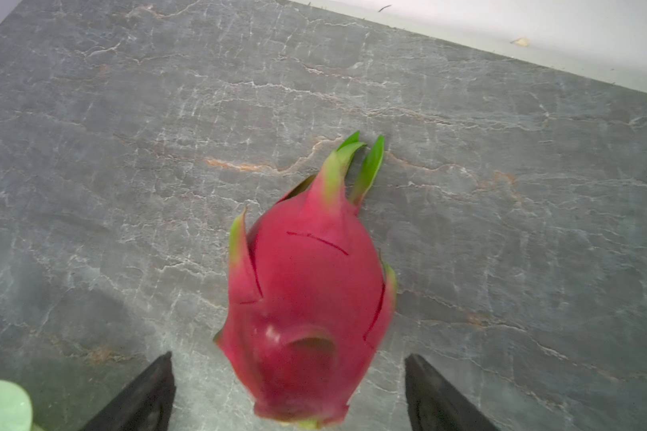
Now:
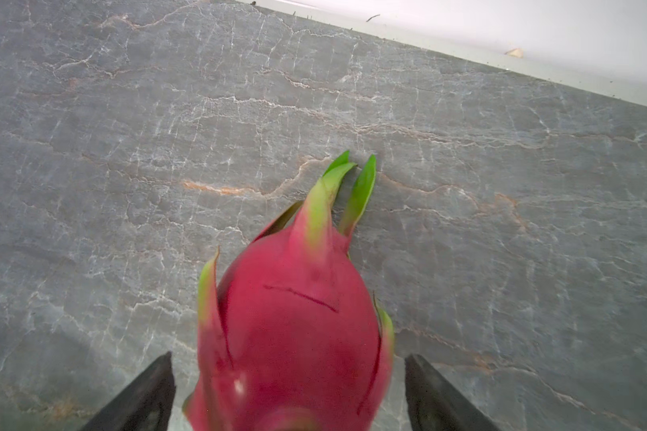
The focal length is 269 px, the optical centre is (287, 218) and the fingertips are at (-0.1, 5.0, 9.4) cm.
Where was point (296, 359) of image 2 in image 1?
[314, 289]
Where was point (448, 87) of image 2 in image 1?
[454, 73]
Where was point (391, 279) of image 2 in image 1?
[396, 247]
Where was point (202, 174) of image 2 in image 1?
[223, 153]
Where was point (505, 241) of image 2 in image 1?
[502, 214]
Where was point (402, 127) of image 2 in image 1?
[409, 110]
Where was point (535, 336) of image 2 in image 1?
[525, 298]
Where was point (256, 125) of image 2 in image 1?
[273, 108]
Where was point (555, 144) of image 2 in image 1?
[553, 127]
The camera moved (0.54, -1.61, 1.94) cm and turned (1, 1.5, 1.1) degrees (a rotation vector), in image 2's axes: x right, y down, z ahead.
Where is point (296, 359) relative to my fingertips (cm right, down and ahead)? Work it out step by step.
Match in image 1: (314, 289)
Lens distortion: small
With the camera's turn undone = (314, 289) rotated by (-1, -1.5, -1.1) degrees = (308, 293)
Parallax in y = 293 − 359 = -66 px
Pixels from centre = 293 − 218 = 75 px
Depth = (focal length × move down − pixels from centre × move ahead) ÷ parallax = (269 × (-1.61) − 75 × 1.94) ÷ (-66) = (-433.09 − 145.5) ÷ (-66) = -578.59 ÷ (-66) = 8.8 cm
Right of the camera ≈ 0.3 cm
Down from the camera ≈ 4.3 cm
From the fingertips = (right, down, depth) − fingertips = (0.3, 4.3, 8.8) − (-0.1, 5.0, 9.4) = (0.4, -0.7, -0.6) cm
If I closed now, would that point be between the fingertips? yes
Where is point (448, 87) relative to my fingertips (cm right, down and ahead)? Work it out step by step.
Match in image 1: (454, 73)
Lens distortion: small
With the camera's turn undone = (454, 73) rotated by (-1, -1.5, -1.1) degrees = (440, 78)
Parallax in y = 78 − 87 = -9 px, too small to triangulate
Estimated depth ≈ 21.4 cm
Right of the camera ≈ 12.8 cm
Down from the camera ≈ -9.8 cm
From the fingertips = (right, down, depth) − fingertips = (12.8, -9.8, 21.4) − (-0.1, 5.0, 9.4) = (12.9, -14.8, 12.0) cm
If I closed now, would that point be between the fingertips? no
